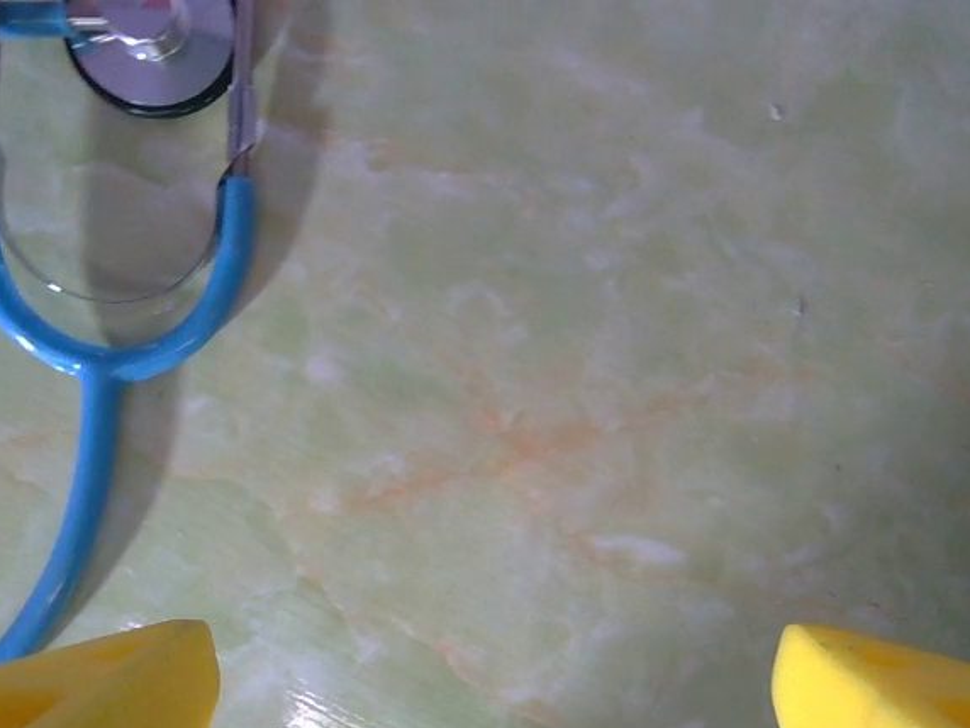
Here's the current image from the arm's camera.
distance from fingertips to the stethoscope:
17 centimetres
